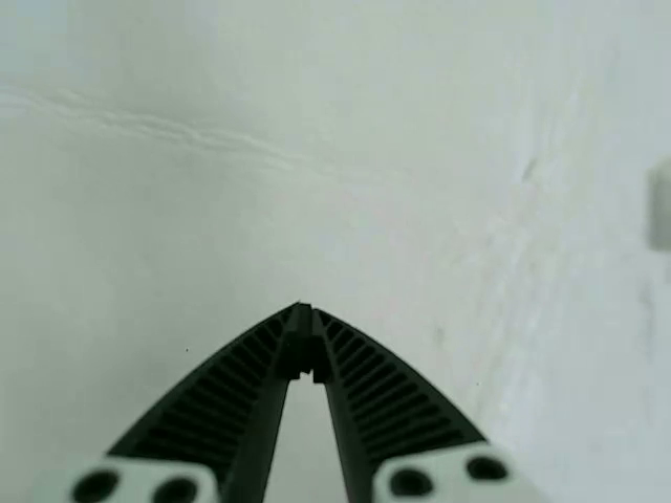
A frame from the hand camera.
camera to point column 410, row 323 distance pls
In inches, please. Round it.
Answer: ~9 in
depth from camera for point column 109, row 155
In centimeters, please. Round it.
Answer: ~27 cm
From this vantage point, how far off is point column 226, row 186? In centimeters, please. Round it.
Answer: ~26 cm
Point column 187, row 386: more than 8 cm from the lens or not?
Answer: yes
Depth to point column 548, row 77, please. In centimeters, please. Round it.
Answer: ~22 cm
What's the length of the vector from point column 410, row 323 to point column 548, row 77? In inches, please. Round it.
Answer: ~5 in
